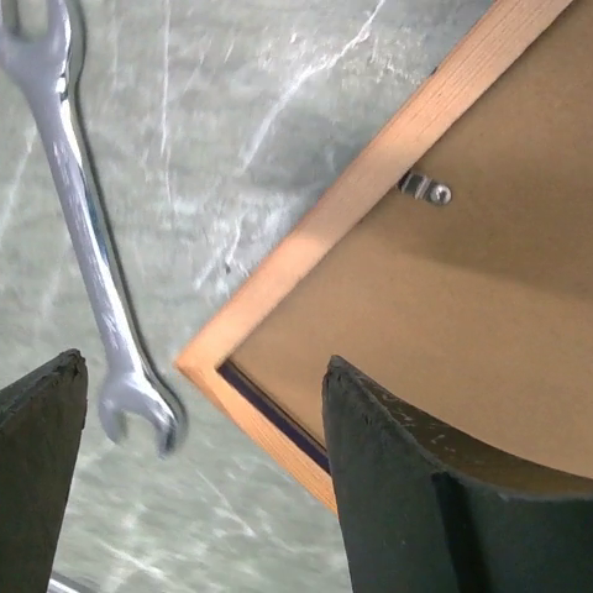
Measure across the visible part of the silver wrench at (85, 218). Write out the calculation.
Physical size: about 17.7 cm
Edge pixels: (37, 35), (136, 413)
Size in the image = sqrt((136 - 37)^2 + (413 - 35)^2) = 391 px
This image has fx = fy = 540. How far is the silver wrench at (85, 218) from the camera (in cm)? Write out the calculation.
Distance = focal length * physical size / size in the image = 540 * 17.7 / 391 = 24.4 cm
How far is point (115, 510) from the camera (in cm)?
32.0
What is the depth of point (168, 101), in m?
0.207
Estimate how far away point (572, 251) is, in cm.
16.8
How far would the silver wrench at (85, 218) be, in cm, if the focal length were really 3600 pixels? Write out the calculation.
Distance = focal length * physical size / size in the image = 3600 * 17.7 / 391 = 163.0 cm
